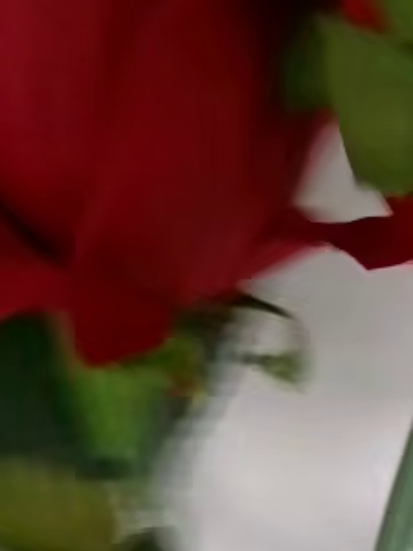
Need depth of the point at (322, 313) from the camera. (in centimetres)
17.8 centimetres.
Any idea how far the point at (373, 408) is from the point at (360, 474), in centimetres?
1.9 centimetres.
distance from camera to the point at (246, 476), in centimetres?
18.9 centimetres.
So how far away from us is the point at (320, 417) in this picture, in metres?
0.182 metres.
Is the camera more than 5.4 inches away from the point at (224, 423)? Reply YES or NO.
YES.
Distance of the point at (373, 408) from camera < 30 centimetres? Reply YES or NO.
YES.
